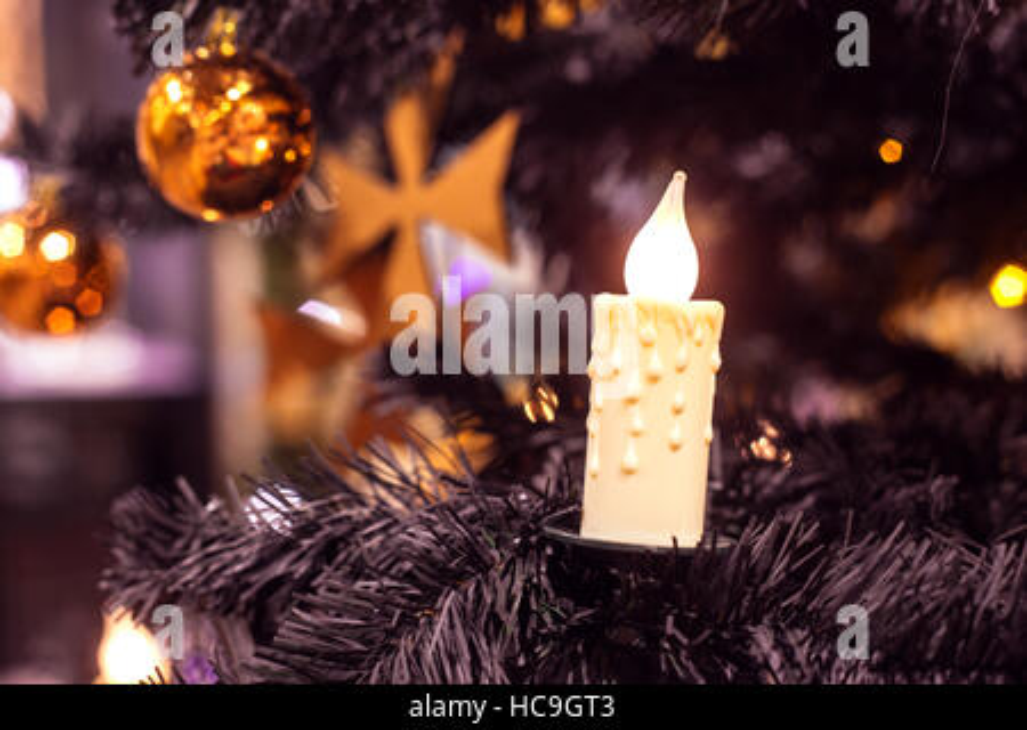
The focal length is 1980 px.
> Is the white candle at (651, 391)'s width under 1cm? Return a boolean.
False
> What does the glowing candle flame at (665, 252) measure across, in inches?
0.7in
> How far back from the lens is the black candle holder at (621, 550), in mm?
482mm
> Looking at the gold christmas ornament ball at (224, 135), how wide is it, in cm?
5.4cm
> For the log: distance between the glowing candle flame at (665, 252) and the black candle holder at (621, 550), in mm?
77mm
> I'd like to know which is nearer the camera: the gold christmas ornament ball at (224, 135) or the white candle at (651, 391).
The white candle
